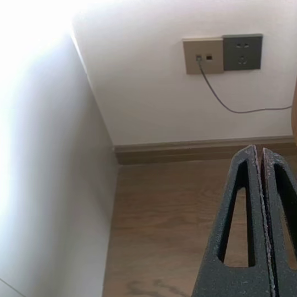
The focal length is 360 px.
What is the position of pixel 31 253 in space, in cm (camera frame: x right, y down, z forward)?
(-16.8, 15.6, 57.2)

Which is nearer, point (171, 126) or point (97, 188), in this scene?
point (97, 188)

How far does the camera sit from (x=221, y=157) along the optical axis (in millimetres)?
1022

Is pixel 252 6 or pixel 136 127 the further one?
pixel 136 127

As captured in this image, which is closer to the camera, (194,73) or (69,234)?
(69,234)

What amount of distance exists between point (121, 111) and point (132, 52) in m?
0.176

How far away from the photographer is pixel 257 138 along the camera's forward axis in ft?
3.207

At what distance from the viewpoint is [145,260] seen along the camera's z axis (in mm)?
875

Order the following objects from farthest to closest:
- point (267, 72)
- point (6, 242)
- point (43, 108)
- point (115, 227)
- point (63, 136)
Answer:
point (115, 227)
point (267, 72)
point (63, 136)
point (43, 108)
point (6, 242)

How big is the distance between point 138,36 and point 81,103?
7.27 inches

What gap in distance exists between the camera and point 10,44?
0.571m

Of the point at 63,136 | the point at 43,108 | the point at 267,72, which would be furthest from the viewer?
the point at 267,72

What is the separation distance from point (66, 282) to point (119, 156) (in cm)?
44.4

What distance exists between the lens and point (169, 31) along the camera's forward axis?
76.7 centimetres

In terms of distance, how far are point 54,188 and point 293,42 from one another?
56.4 centimetres

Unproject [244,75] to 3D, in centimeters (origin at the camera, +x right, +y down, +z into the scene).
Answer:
(22.5, -17.1, 82.8)

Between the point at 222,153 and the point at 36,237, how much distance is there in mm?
581

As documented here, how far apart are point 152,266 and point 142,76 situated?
0.446 m

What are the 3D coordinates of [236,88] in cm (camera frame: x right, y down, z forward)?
(21.5, -14.6, 85.8)

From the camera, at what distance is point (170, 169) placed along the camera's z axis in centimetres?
103.7

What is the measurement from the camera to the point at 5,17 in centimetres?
56.6

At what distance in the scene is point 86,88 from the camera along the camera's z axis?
2.836 ft

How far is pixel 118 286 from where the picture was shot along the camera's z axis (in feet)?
2.773
